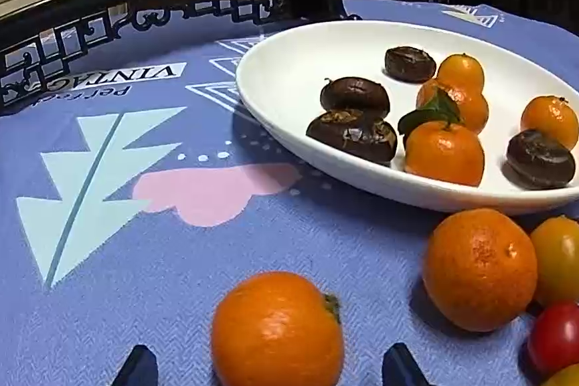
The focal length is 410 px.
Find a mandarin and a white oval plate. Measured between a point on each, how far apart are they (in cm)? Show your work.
Mandarin: at (277, 342), depth: about 10.6 cm
White oval plate: at (296, 76), depth: about 28.2 cm
Gap across the image: about 15.0 cm
Depth gap = 28.2 - 10.6 = 17.6 cm
Total distance = sqrt(gap across the image^2 + depth gap^2) = sqrt(15.0^2 + 17.6^2) = 23.1 cm
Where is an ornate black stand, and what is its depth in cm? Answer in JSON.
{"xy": [117, 23], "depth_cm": 31.4}
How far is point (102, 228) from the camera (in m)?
0.20
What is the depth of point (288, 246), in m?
0.18
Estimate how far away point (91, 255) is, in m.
0.18
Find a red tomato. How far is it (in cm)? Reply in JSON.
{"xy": [561, 335], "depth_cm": 11.9}
